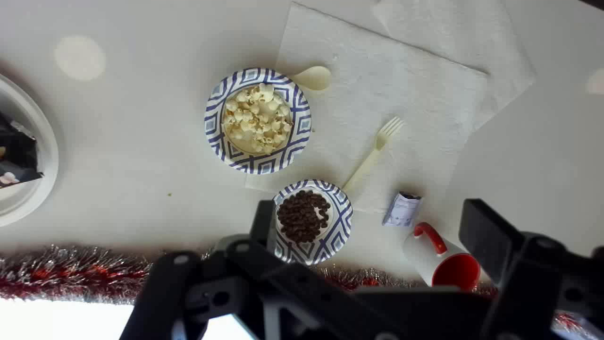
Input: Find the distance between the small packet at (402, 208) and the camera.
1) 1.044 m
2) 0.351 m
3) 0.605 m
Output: 3)
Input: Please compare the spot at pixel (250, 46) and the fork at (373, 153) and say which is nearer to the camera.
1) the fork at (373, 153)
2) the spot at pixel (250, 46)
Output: 2)
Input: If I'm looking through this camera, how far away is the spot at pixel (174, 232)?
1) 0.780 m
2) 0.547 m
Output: 2)
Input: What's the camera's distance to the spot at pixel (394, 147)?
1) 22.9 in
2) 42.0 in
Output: 1)
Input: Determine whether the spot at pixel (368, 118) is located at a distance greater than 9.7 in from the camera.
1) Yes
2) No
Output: 1)
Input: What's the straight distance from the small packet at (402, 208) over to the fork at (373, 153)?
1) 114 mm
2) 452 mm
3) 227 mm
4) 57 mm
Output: 1)
